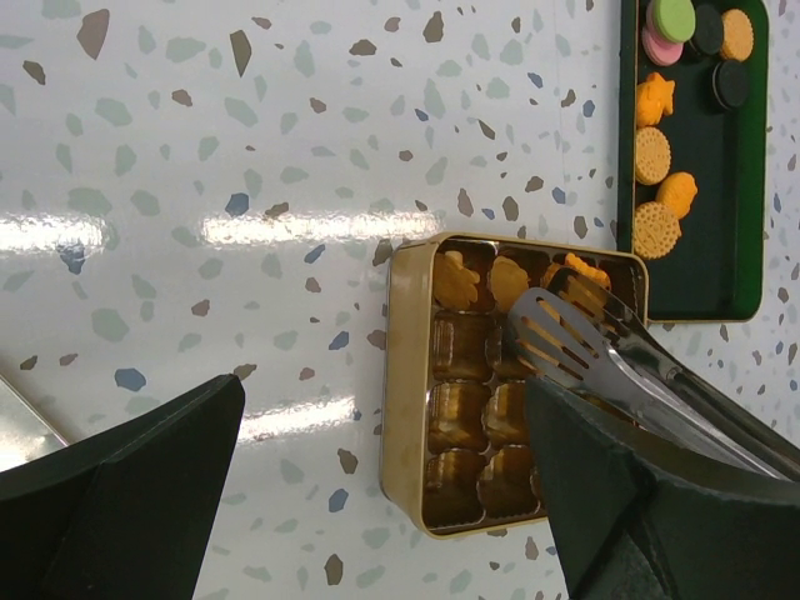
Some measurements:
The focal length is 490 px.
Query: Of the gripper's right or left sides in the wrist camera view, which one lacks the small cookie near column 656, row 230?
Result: left
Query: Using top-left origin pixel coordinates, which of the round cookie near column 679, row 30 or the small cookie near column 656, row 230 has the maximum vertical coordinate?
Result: the small cookie
